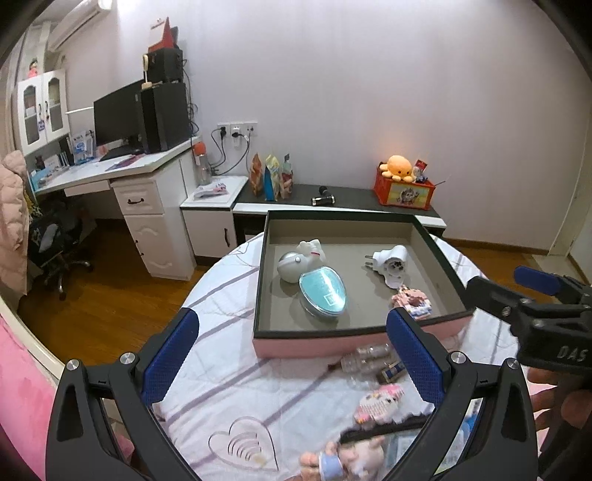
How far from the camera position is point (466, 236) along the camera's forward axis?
152.4 cm

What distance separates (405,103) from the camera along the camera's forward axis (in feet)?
3.373

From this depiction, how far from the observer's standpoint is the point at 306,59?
0.942m

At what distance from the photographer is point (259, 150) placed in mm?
1298

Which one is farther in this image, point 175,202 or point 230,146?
point 230,146

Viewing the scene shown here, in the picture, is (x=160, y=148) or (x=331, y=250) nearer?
(x=331, y=250)

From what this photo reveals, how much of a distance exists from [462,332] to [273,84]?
1.344m

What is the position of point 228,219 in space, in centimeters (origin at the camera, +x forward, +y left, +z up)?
(115.6, 32.2, 12.8)

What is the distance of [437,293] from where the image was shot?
1.009 feet

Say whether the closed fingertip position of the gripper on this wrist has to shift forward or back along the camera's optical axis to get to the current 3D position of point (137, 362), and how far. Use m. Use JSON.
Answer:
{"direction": "back", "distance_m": 0.070}

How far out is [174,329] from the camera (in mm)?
84

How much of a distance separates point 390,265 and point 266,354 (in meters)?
0.222

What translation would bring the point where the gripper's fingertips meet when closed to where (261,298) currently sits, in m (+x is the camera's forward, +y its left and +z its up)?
(0.134, 0.035, -0.030)

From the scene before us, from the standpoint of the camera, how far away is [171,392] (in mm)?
191

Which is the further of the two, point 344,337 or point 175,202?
point 175,202

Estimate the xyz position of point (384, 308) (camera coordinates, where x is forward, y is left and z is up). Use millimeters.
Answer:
(295, -133, -92)

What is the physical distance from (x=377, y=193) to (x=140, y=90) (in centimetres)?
147.9

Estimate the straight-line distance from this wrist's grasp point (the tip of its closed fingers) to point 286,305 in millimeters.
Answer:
177

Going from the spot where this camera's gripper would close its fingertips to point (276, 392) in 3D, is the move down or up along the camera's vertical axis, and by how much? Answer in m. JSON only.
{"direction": "down", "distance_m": 0.124}

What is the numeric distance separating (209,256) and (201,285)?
1.065m

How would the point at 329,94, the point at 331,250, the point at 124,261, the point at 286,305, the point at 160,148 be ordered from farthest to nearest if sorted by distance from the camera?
1. the point at 124,261
2. the point at 329,94
3. the point at 160,148
4. the point at 331,250
5. the point at 286,305

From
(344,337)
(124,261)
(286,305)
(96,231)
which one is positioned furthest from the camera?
(96,231)

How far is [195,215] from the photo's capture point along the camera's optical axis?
1.149 metres

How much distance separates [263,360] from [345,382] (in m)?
0.097

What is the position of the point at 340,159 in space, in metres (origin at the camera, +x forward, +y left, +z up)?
(1.295, -0.300, 0.511)

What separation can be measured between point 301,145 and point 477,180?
1325 mm

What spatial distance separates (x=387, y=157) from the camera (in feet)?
4.102
